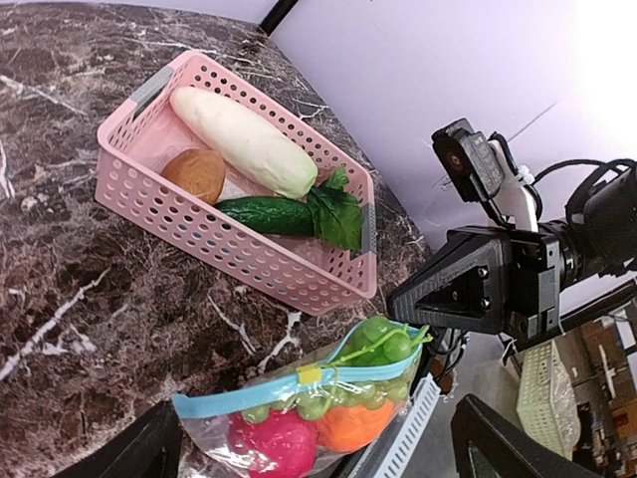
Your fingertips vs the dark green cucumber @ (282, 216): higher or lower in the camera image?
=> lower
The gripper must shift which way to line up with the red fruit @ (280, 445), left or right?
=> left
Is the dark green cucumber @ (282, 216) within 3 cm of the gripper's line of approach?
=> nope
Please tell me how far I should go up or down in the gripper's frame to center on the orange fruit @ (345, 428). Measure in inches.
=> 5.3 in down
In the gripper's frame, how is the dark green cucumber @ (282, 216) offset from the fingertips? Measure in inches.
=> 1.4 in to the left / 1.6 in down / 11.5 in forward
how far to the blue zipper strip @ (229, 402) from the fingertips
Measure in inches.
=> 4.3 in
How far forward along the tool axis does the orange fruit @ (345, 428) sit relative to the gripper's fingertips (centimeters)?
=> 8.9 cm
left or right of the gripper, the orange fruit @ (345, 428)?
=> right
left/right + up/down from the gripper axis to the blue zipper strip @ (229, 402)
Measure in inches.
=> 2.0 in to the left / 2.9 in down
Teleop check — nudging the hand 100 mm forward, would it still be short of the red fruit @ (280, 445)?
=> nope
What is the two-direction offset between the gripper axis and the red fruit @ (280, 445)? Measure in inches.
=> 0.9 in to the left / 4.4 in down
